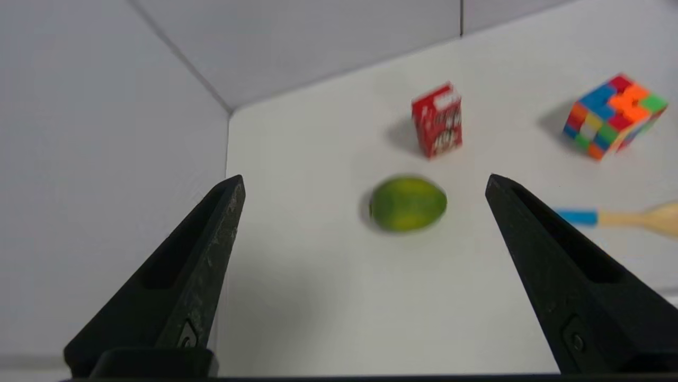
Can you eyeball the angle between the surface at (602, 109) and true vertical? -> 88°
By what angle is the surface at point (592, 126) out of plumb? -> 1°
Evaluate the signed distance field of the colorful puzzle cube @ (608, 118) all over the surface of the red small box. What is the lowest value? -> 11.3 centimetres
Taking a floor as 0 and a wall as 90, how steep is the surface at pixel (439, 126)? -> 89°
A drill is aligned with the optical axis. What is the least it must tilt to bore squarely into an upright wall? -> 57°
